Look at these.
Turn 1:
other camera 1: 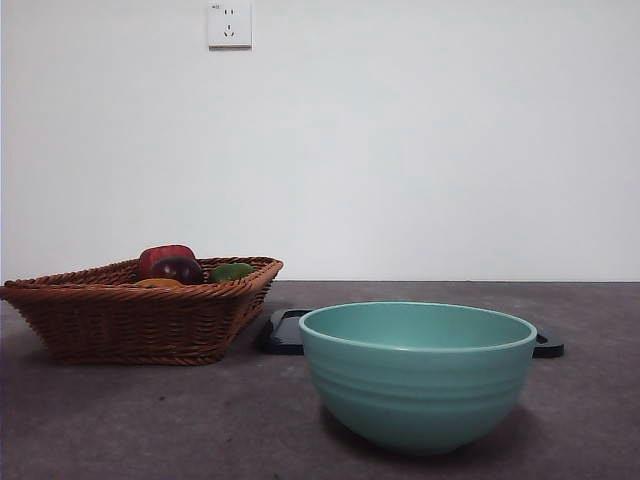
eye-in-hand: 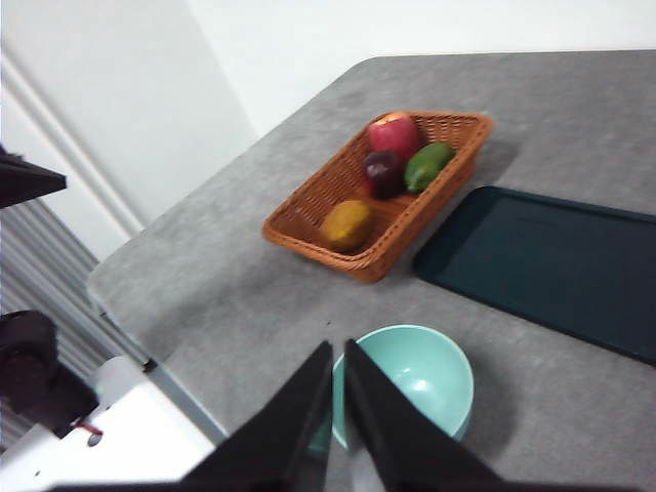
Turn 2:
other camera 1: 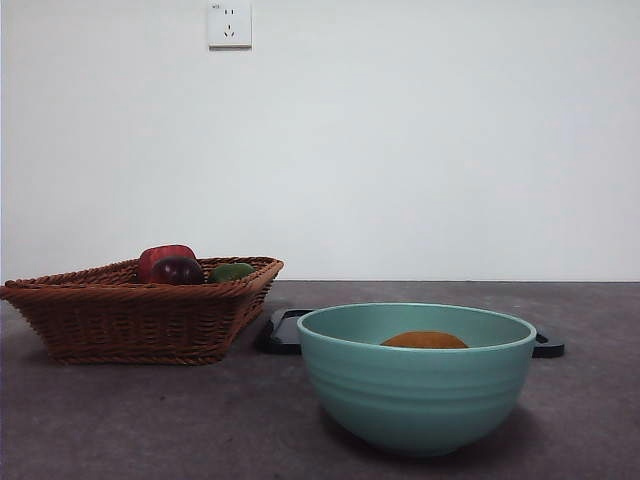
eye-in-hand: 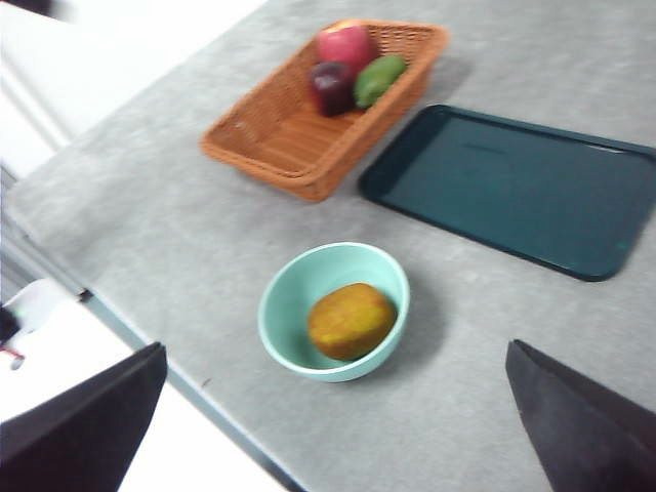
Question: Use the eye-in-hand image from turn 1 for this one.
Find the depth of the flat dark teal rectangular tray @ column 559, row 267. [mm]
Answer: 459

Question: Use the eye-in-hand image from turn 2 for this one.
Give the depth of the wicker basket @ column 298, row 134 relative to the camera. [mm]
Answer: 598

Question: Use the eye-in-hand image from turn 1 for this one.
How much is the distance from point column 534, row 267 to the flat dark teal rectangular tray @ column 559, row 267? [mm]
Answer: 22

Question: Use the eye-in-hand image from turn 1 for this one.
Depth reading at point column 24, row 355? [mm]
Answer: 456

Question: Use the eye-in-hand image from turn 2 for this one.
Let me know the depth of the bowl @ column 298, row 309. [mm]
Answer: 403

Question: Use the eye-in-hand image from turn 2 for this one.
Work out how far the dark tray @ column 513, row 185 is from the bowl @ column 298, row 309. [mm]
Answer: 242

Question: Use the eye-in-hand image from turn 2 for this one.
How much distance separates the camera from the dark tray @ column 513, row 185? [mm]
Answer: 456

